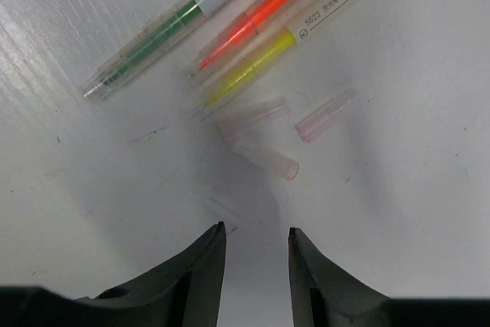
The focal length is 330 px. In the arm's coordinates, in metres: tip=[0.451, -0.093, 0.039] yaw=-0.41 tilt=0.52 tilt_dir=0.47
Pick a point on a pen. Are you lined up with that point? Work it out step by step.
Pen: at (200, 4)
Going straight down, the gripper lands at: (241, 205)
Error right in the picture ≈ -0.014 m
Error up in the picture ≈ 0.090 m
Picture right, in the arm's axes = (cos(yaw), sin(yaw)) = (cos(-0.41), sin(-0.41)) = (0.917, -0.399)
Picture up, in the arm's axes = (-sin(yaw), cos(yaw)) = (0.399, 0.917)
Move = error right * picture right + error up * picture up = -0.014 * (0.917, -0.399) + 0.090 * (0.399, 0.917) = (0.023, 0.088) m
Goal = tip + move = (0.451, -0.093) + (0.023, 0.088) = (0.474, -0.005) m
Length of the move = sqrt(0.023^2 + 0.088^2) = 0.091 m
Lined up (within 0.02 m)? 0.091 >= 0.02, so no
